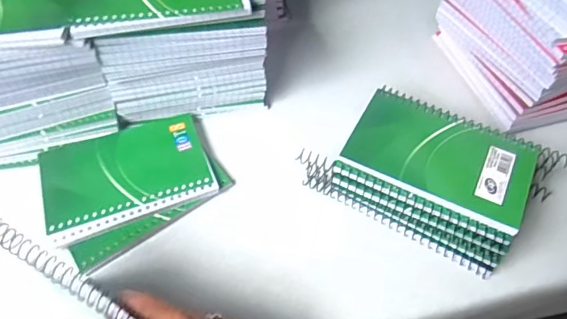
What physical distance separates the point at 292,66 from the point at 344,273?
0.22 m

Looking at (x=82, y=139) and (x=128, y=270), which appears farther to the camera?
(x=82, y=139)

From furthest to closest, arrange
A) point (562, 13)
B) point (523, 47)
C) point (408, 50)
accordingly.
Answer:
1. point (408, 50)
2. point (523, 47)
3. point (562, 13)

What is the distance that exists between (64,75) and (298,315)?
25.7cm

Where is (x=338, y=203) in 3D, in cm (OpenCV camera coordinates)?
(4.3, 3.5, 37.6)

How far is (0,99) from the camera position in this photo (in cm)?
37.2

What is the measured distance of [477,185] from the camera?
33.9 centimetres

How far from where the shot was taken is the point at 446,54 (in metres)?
0.48

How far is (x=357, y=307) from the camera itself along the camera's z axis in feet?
1.10

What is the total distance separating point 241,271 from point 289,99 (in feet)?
0.57

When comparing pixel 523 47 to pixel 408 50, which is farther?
pixel 408 50

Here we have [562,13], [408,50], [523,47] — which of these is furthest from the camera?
[408,50]

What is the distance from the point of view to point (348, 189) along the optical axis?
14.08 inches

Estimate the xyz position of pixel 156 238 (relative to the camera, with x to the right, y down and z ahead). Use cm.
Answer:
(-9.8, 6.0, 36.3)

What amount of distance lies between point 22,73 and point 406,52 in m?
0.35

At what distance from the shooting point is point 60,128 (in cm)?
40.0

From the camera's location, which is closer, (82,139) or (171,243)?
(171,243)

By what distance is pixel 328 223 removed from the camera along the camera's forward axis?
1.207ft

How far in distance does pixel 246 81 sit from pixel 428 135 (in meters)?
0.16

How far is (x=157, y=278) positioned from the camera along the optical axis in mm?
349

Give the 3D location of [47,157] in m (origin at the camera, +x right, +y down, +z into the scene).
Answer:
(-0.196, -0.001, 0.391)

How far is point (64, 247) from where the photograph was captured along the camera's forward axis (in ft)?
1.15

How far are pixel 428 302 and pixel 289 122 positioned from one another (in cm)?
19.1
